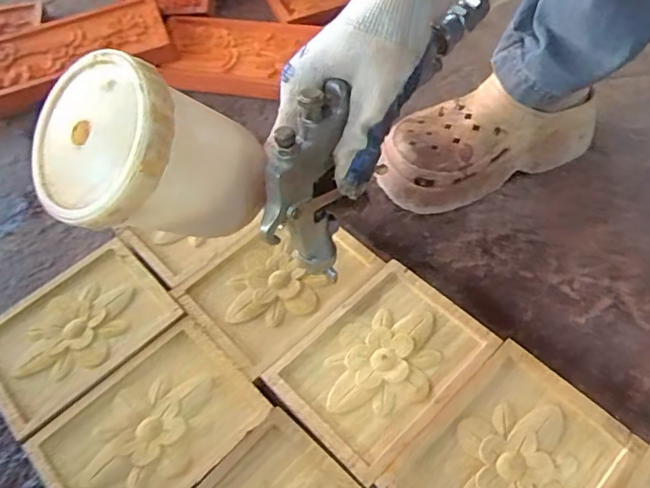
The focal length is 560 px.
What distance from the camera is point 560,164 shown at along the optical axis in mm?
628

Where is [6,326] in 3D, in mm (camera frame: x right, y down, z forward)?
(-308, 80, 561)

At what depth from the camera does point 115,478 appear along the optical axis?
468 millimetres

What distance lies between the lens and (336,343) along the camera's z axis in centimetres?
51.1

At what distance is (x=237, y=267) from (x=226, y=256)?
1.8 centimetres

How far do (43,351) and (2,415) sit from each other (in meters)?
0.063

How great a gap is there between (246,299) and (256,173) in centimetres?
23.6

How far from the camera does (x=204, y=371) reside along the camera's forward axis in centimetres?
51.2

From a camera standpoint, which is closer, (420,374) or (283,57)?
(420,374)

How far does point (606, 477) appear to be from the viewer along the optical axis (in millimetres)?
418

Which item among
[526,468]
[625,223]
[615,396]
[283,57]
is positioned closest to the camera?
[526,468]

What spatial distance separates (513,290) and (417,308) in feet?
0.331

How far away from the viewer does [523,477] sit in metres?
0.423

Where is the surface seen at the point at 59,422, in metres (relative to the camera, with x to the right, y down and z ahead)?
(-0.231, 0.156, 0.501)

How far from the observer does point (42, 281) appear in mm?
624

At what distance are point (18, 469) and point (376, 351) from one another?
331mm

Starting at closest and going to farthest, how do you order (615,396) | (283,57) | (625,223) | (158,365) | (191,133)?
(191,133) → (615,396) → (158,365) → (625,223) → (283,57)

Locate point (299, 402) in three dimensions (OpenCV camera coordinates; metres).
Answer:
(-0.021, 0.136, 0.478)

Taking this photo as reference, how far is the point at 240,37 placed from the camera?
0.796 m

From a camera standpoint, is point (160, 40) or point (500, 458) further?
point (160, 40)

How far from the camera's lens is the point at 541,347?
0.503 meters

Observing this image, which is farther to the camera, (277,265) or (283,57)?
(283,57)

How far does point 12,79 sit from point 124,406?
1.651 feet
